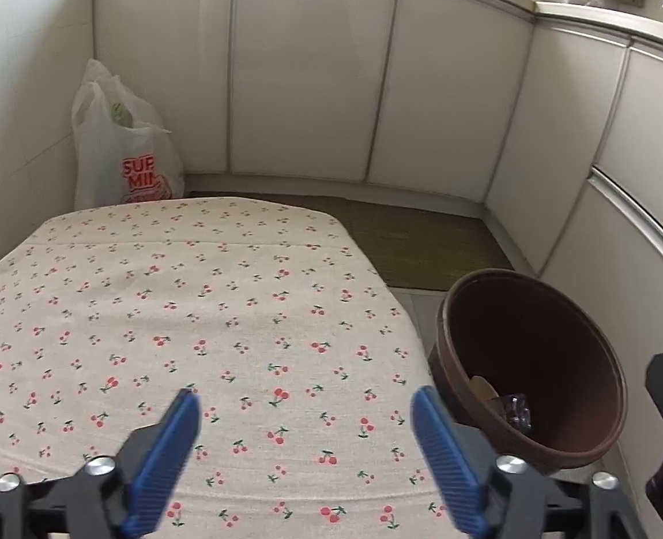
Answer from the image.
In the real scene, pixel (477, 314) and pixel (358, 86) are separated by 68.8 cm, point to point.
Between pixel (305, 309) and pixel (121, 283), the distance is 21.1 cm.
Between pixel (305, 309) and pixel (579, 302), the greater distance from the camera belongs to pixel (579, 302).
In this image, the depth of pixel (155, 431) is roughly 8.0 cm.
